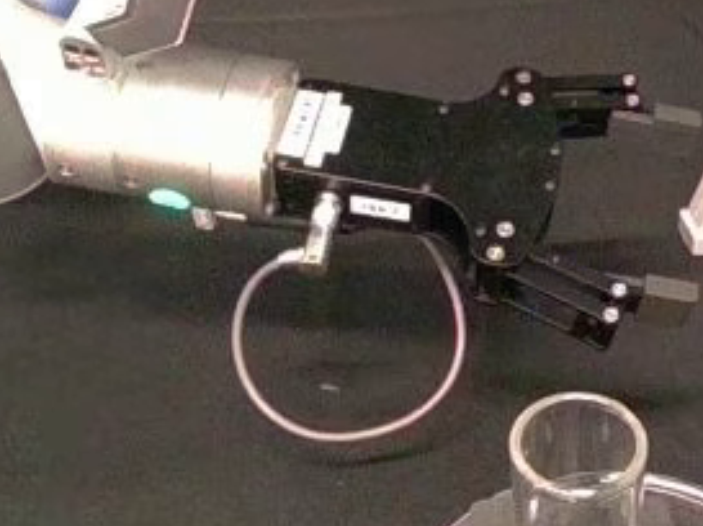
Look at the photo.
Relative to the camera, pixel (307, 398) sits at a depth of 41.8 centimeters.
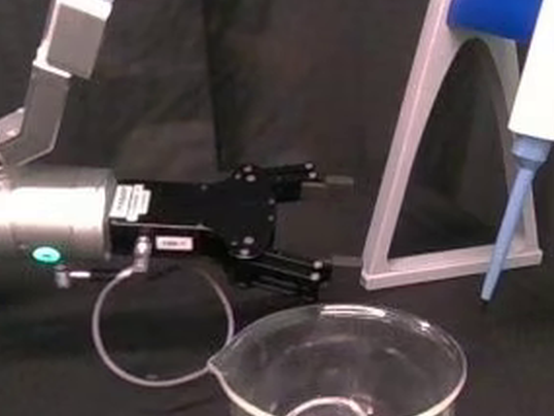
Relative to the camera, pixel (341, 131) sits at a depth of 95.0 centimeters.
